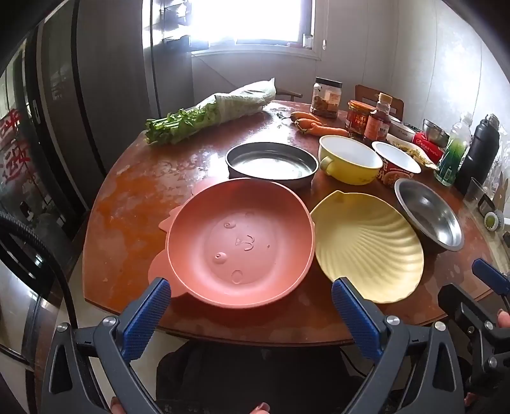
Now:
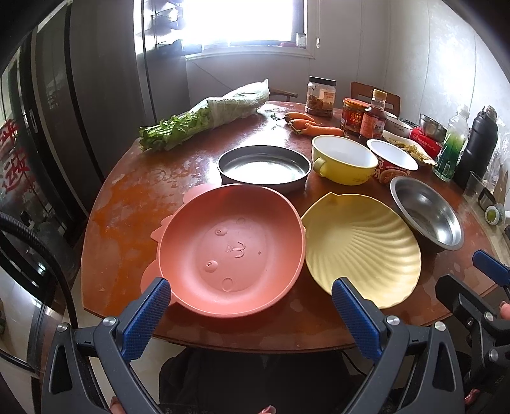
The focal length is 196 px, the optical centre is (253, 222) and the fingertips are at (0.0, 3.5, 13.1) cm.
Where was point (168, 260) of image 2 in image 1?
[176, 250]
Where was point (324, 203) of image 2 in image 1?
[332, 200]
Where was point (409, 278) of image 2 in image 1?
[412, 276]
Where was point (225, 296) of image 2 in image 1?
[235, 288]
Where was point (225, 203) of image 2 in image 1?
[234, 196]
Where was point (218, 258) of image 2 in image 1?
[227, 250]
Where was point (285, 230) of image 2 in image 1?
[295, 225]
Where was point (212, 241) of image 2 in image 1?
[221, 234]
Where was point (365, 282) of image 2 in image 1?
[370, 278]
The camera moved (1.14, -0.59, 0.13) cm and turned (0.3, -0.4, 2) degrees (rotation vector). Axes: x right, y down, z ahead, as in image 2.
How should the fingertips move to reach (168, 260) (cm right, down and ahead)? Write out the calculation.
Same point in image 1: (176, 250)
Lens distortion: too large to triangulate
Depth ≈ 16.4 cm
Right of the camera ≈ -7.7 cm
Down from the camera ≈ 3.4 cm
Offset = (right, down, depth) - fingertips = (-7.7, 3.4, 16.4) - (0.0, 3.5, 13.1) = (-7.7, -0.1, 3.3) cm
Would closing now pinch that exact spot? no
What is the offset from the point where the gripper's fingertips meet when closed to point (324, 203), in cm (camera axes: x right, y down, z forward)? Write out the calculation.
Same point in image 1: (332, 200)
Lens distortion: small
Corrected for the turn = (332, 200) rotated by (-0.3, 0.4, -2) degrees = (333, 198)
Disparity in x = 333 - 324 = 9 px, too small to triangulate
Depth ≈ 21.5 cm
Right of the camera ≈ 8.3 cm
Down from the camera ≈ -2.2 cm
Offset = (right, down, depth) - fingertips = (8.3, -2.2, 21.5) - (0.0, 3.5, 13.1) = (8.3, -5.7, 8.4) cm
Would closing now pinch that exact spot? no
